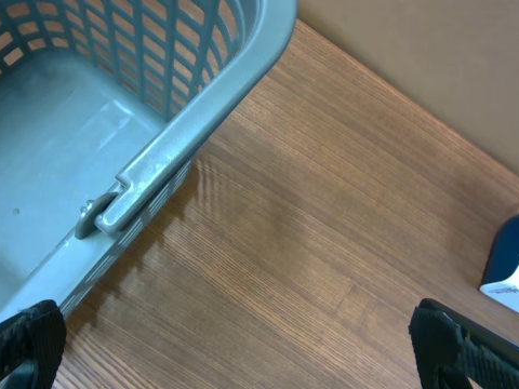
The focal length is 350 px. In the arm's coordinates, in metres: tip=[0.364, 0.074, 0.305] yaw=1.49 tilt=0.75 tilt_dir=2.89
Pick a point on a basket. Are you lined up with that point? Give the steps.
Basket: pixel (64, 97)
Where the gripper would land if lowered straight down: (195, 300)
Offset right in the image ~ -0.161 m
Offset up in the image ~ 0.225 m
Image right, in the arm's axes = (cos(yaw), sin(yaw)) = (cos(1.49), sin(1.49)) = (0.081, 0.997)
Image up, in the arm's axes = (-sin(yaw), cos(yaw)) = (-0.997, 0.081)
Move = offset right * image right + offset up * image up = -0.161 * (0.081, 0.997) + 0.225 * (-0.997, 0.081) = (-0.237, -0.142) m
Goal = tip + move = (0.364, 0.074) + (-0.237, -0.142) = (0.127, -0.068) m
Distance to move = sqrt((-0.237)**2 + (-0.142)**2) = 0.276 m
Lined up (within 0.02 m)? 0.276 >= 0.02, so no
